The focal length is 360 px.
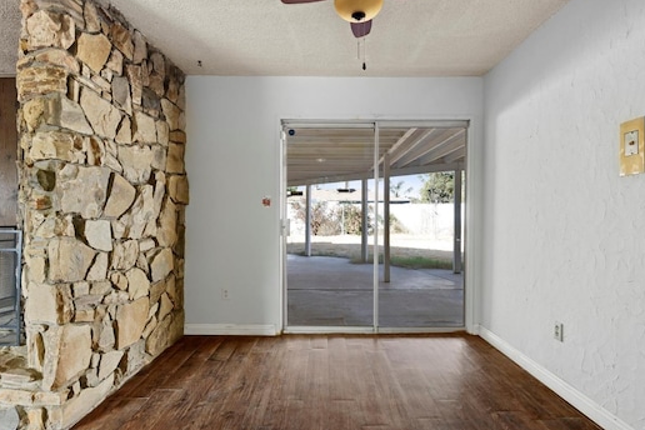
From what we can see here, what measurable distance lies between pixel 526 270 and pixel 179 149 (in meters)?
3.27

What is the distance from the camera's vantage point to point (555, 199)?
2.51 meters

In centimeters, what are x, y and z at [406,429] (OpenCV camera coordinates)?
(48, 122, 205)

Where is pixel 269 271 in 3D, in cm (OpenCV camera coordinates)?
(-54, 58, 368)

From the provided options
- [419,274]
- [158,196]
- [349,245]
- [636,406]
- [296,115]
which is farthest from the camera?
[419,274]

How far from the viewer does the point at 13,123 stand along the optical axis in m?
3.65

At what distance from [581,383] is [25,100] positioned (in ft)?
12.1

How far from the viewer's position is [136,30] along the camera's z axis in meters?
2.79

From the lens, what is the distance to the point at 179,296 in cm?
357

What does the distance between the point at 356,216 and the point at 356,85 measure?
1664mm

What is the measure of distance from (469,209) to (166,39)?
3152 millimetres

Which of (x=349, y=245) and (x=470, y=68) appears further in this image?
(x=349, y=245)

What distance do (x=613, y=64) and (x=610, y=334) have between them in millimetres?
1526

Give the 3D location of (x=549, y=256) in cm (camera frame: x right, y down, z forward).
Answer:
(163, 30, 257)

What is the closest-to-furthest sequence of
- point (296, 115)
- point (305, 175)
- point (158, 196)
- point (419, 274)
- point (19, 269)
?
point (19, 269), point (158, 196), point (296, 115), point (305, 175), point (419, 274)

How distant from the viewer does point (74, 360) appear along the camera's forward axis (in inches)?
83.6

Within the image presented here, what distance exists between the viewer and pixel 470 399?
2377 mm

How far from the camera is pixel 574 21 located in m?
2.33

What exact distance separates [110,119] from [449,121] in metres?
3.03

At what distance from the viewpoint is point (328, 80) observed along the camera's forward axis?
3.66 m

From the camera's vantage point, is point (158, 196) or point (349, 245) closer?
point (158, 196)

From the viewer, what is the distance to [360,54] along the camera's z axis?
3.15 m
